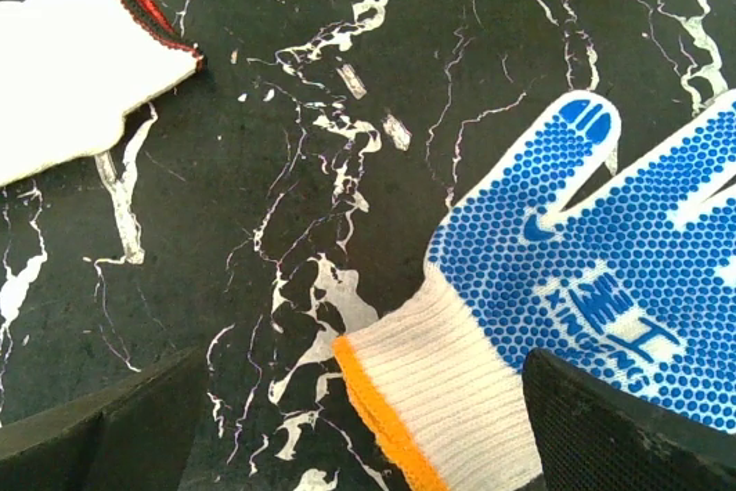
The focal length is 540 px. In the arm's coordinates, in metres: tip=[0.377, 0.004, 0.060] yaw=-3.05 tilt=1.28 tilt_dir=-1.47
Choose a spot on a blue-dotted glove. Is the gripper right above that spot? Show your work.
Blue-dotted glove: at (650, 270)
Where the gripper would land: (369, 388)
Offset right in the picture ≈ 0.104 m
Offset up in the picture ≈ 0.045 m
Picture right, in the arm's axes = (cos(yaw), sin(yaw)) = (cos(-3.05), sin(-3.05)) = (-0.996, -0.091)
Picture up, in the arm's axes = (-sin(yaw), cos(yaw)) = (0.091, -0.996)
Move = offset right * picture right + offset up * picture up = 0.104 * (-0.996, -0.091) + 0.045 * (0.091, -0.996) = (-0.099, -0.054) m
Target = tip + move = (0.377, 0.004) + (-0.099, -0.054) = (0.278, -0.050) m
Distance to move = sqrt((-0.099)^2 + (-0.054)^2) = 0.113 m
Lined up (within 0.02 m)? 0.113 >= 0.02, so no
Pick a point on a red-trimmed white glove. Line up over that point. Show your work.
Red-trimmed white glove: at (42, 76)
Where the gripper would land: (369, 388)
Offset right in the picture ≈ -0.139 m
Offset up in the picture ≈ 0.132 m
Picture right, in the arm's axes = (cos(yaw), sin(yaw)) = (cos(-3.05), sin(-3.05)) = (-0.996, -0.091)
Picture up, in the arm's axes = (-sin(yaw), cos(yaw)) = (0.091, -0.996)
Move = offset right * picture right + offset up * picture up = -0.139 * (-0.996, -0.091) + 0.132 * (0.091, -0.996) = (0.150, -0.119) m
Target = tip + move = (0.377, 0.004) + (0.150, -0.119) = (0.527, -0.115) m
Distance to move = sqrt(0.150^2 + (-0.119)^2) = 0.191 m
Lined up before moving (within 0.02 m)? 0.191 >= 0.02, so no
